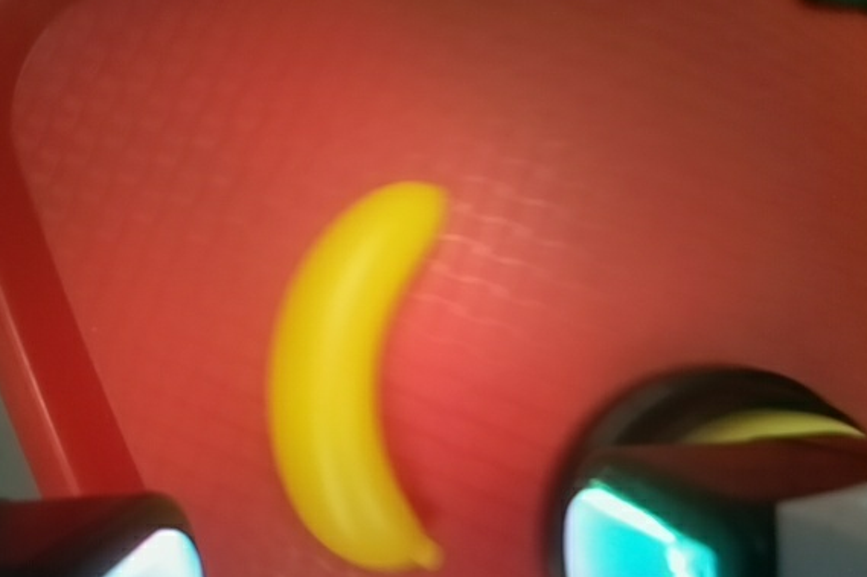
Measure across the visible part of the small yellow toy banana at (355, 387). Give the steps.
True span ≈ 8.1 cm
Edges: (353, 562), (358, 201)
Span in pixels = √((358 - 353)² + (562 - 201)²) = 361 px
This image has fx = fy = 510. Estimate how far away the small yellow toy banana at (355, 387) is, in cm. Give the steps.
Distance = focal length · true span / span in pixels = 510 · 8.1 / 361 = 11.4 cm
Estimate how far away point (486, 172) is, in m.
0.127
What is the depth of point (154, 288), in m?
0.129
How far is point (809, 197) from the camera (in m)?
0.125
